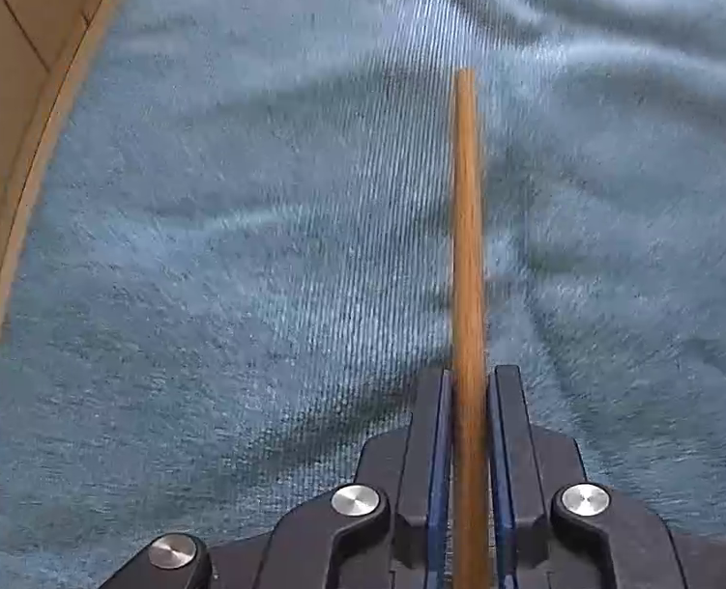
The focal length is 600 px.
Question: I'd like the distance from the camera to the surface at (605, 295).
(A) 35 mm
(B) 142 mm
(C) 71 mm
Answer: (B) 142 mm

Question: distance camera the surface at (687, 468)
(A) 128 mm
(B) 199 mm
Answer: (A) 128 mm

Question: How far does the surface at (436, 242) lie from the point of view of this shot?
(A) 73 mm
(B) 147 mm
Answer: (B) 147 mm

Question: The surface at (697, 558) or the surface at (412, 233), which one's closer?
(A) the surface at (697, 558)
(B) the surface at (412, 233)
Answer: (A) the surface at (697, 558)

